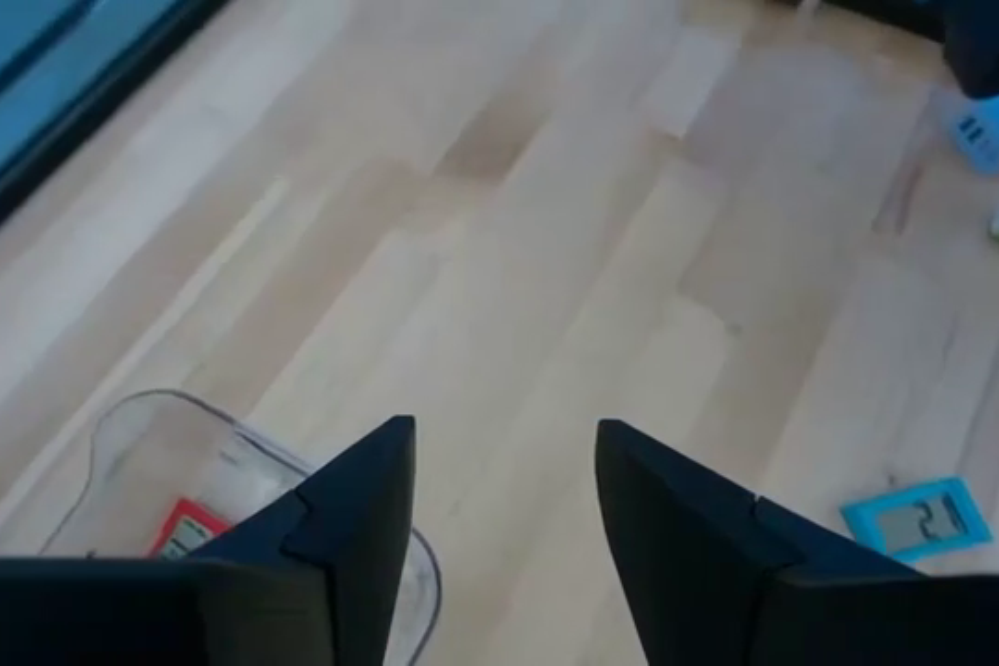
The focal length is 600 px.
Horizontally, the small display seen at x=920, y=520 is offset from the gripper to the right.
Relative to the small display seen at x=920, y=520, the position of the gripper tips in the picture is higher.
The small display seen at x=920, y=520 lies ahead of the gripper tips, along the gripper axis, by 7.0 in.
